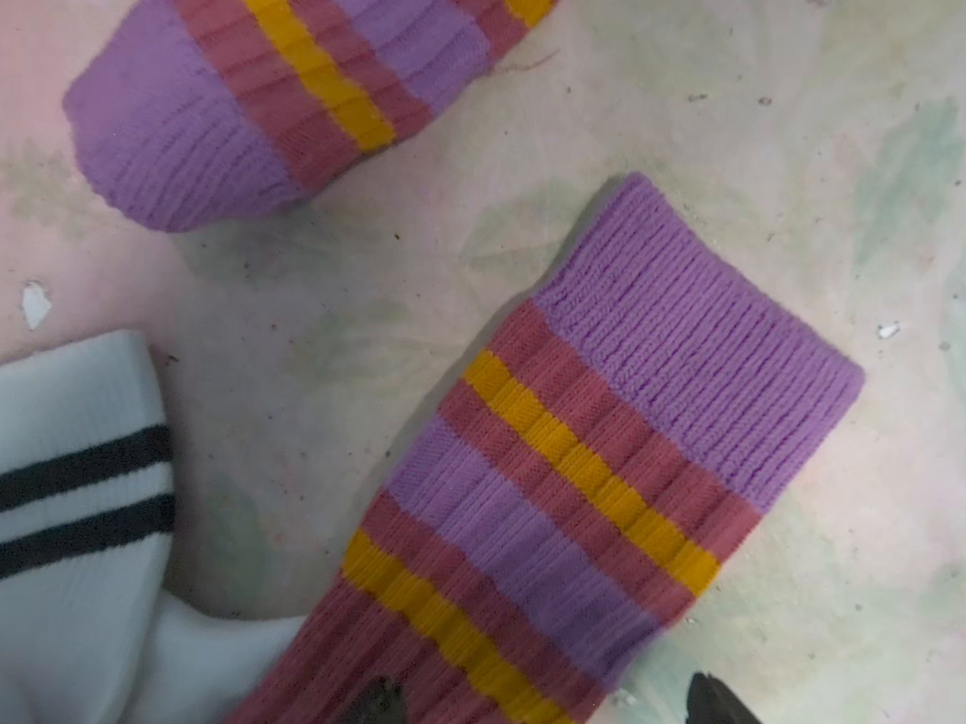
1. From the camera's view, which side of the mauve sock at pixel (587, 496) should I push, left or right, to slide it toward the white sock at pixel (61, 496)?
right
2. If the long mauve-purple knit sock at pixel (616, 447) were turned to face toward the white sock at pixel (61, 496), which way would it face in the image, left or right?
left
